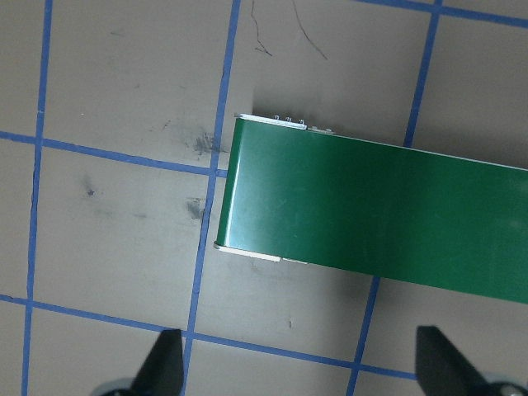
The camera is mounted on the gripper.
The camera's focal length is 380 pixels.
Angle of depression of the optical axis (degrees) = 80
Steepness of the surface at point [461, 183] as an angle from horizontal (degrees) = 2
